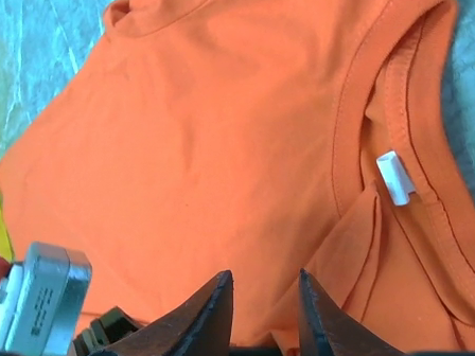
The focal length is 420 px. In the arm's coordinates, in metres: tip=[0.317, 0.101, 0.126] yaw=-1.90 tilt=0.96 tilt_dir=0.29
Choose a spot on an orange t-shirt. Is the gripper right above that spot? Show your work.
Orange t-shirt: at (212, 142)
Spot straight below the gripper: (394, 242)
Offset right in the picture: about -0.149 m
Offset up in the picture: about 0.060 m
Picture right, in the arm's axes = (cos(yaw), sin(yaw)) = (cos(-1.90), sin(-1.90)) = (-0.323, -0.946)
Picture up, in the arm's axes = (-sin(yaw), cos(yaw)) = (0.946, -0.323)
Move = offset right * picture right + offset up * picture up = -0.149 * (-0.323, -0.946) + 0.060 * (0.946, -0.323) = (0.105, 0.122) m
Goal = tip + move = (0.317, 0.101) + (0.105, 0.122) = (0.422, 0.223) m
Length of the move = sqrt(0.105^2 + 0.122^2) = 0.161 m
Lined up (within 0.02 m)? 0.161 >= 0.02, so no
